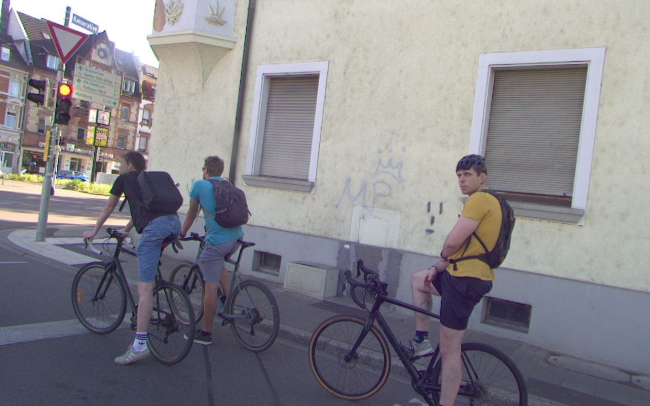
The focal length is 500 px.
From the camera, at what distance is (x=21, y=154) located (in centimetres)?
5596

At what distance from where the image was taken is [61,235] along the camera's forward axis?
1154 cm

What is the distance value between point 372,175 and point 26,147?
58309 millimetres

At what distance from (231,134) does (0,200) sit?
14.5 meters

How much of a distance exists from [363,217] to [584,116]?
329 cm

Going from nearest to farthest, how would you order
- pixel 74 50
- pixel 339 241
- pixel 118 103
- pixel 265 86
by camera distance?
pixel 339 241 → pixel 265 86 → pixel 74 50 → pixel 118 103

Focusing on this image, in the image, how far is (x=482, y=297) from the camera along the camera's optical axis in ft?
11.1

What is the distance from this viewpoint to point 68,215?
57.1ft

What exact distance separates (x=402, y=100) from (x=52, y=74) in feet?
199

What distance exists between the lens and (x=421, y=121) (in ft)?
23.6

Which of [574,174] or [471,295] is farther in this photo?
[574,174]

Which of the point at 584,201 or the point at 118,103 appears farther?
the point at 118,103

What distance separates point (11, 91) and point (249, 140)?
60008 millimetres

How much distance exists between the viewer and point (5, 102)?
5419 centimetres

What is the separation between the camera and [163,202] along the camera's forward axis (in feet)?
14.0

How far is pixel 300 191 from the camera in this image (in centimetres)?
823

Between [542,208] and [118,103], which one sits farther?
[118,103]

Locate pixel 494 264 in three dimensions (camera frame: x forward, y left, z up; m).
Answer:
(3.44, -1.18, -0.41)

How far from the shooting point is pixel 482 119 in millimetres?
6708

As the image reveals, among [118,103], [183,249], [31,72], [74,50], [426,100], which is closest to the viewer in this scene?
[183,249]

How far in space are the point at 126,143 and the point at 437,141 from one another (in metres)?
65.8

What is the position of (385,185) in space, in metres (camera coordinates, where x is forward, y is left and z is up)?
(7.47, -0.92, 0.26)

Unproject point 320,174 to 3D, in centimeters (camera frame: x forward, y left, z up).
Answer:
(811, 6, 45)
